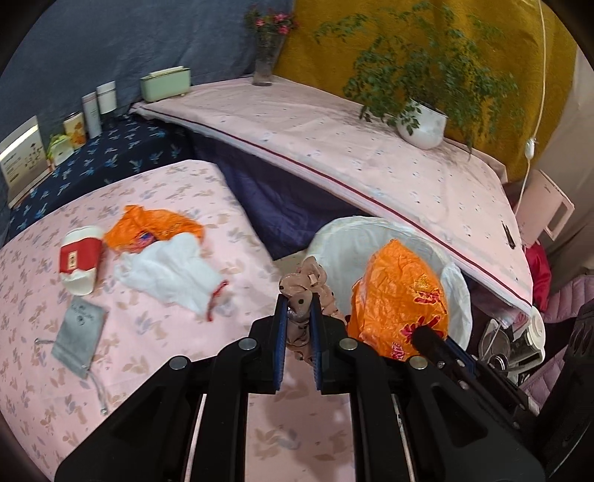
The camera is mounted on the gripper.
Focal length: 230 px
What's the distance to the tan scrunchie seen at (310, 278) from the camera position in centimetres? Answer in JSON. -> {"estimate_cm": 12.6}
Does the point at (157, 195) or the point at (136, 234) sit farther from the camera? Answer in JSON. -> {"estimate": "point at (157, 195)"}
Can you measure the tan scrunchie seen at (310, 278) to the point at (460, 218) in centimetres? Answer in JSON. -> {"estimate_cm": 40.4}
